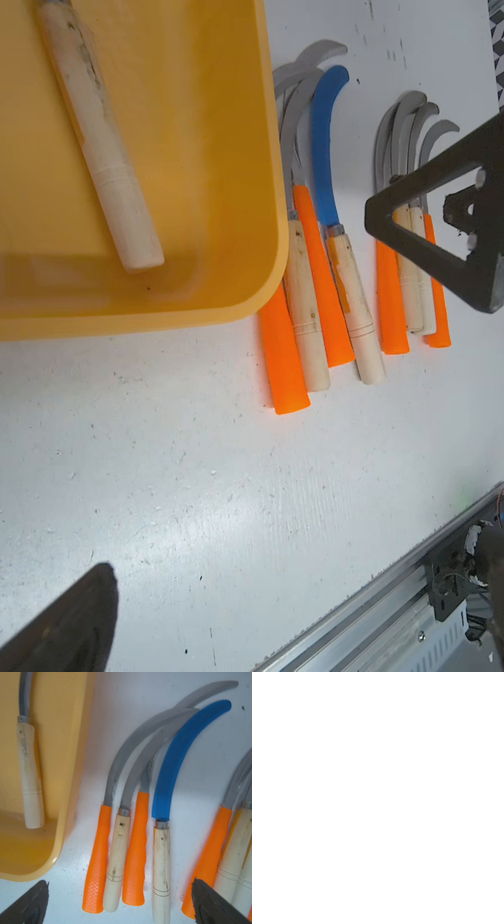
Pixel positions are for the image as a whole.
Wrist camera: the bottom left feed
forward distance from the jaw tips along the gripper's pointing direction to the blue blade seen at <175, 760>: 11.8 cm
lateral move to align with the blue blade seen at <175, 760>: Right: 8.1 cm
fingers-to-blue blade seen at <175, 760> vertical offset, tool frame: Up: 5.1 cm
